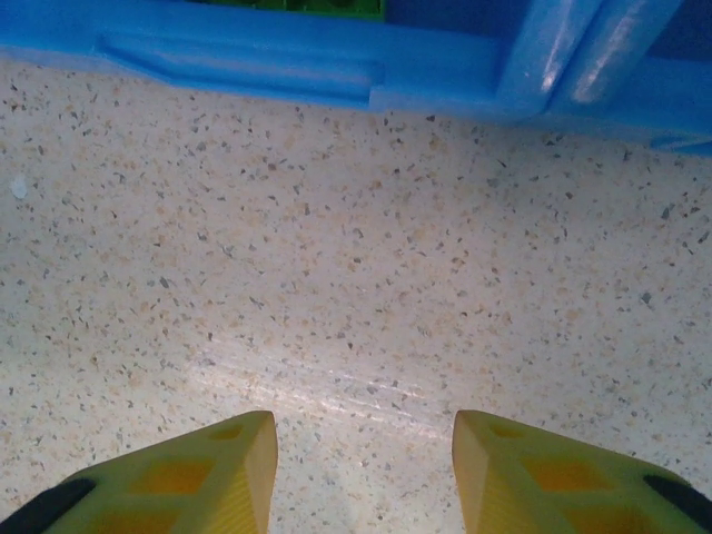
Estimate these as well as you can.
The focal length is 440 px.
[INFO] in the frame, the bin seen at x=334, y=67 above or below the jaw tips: above
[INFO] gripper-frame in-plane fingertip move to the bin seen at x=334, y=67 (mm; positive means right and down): [-7, -70]
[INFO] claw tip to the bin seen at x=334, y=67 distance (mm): 86
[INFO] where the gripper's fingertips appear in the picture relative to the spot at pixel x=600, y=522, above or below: above
